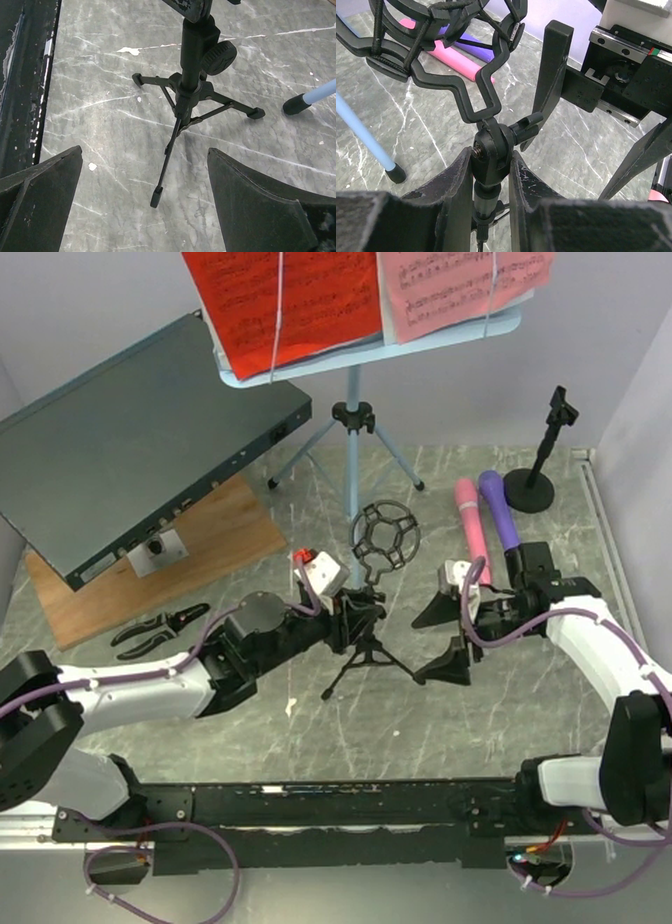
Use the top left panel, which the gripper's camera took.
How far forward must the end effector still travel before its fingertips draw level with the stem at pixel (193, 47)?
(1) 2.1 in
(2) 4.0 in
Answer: 1
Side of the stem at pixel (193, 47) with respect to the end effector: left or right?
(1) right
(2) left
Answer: 1
